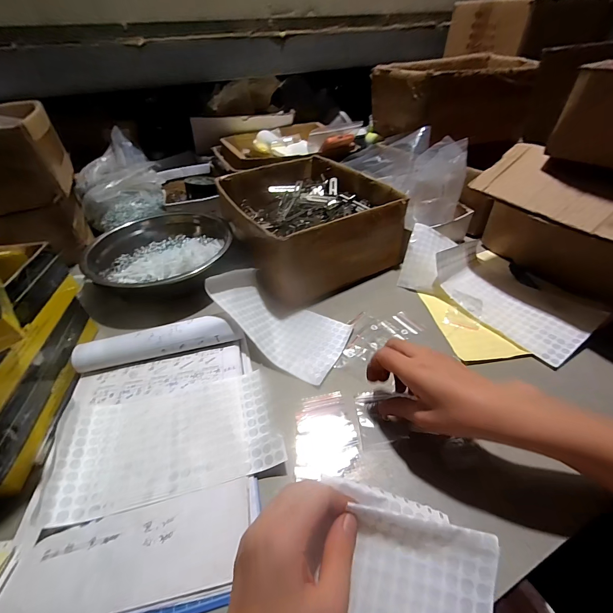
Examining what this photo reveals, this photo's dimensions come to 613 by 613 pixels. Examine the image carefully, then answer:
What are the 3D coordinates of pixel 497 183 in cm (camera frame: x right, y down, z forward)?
(29.3, -18.7, 48.6)

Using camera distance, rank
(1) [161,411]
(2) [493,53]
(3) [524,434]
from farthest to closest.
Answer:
(2) [493,53] > (1) [161,411] > (3) [524,434]

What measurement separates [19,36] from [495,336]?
38.13 inches

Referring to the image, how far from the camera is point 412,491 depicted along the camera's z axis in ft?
0.979

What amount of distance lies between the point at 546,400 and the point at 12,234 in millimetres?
794

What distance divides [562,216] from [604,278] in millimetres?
127

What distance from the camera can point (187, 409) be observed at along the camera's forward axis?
0.370 metres

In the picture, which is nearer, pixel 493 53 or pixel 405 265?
pixel 405 265

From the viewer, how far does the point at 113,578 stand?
0.829ft

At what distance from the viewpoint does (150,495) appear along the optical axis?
300 millimetres

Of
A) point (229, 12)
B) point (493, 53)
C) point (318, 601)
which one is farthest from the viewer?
point (493, 53)

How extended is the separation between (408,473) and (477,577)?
3.72 inches

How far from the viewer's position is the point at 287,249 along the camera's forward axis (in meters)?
0.448

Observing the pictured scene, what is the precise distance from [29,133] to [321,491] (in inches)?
25.75

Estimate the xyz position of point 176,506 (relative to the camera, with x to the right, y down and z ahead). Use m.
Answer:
(-0.125, 0.193, 0.293)

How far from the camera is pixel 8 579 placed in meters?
0.245

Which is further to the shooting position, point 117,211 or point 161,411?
point 117,211

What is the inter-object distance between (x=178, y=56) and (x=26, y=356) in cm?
71.4

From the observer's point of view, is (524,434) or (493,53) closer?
(524,434)

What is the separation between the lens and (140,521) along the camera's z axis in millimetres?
284

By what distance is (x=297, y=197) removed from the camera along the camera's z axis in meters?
0.657

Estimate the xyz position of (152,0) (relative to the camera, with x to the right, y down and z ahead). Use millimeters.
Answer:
(-305, -601, 645)

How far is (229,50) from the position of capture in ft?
2.482
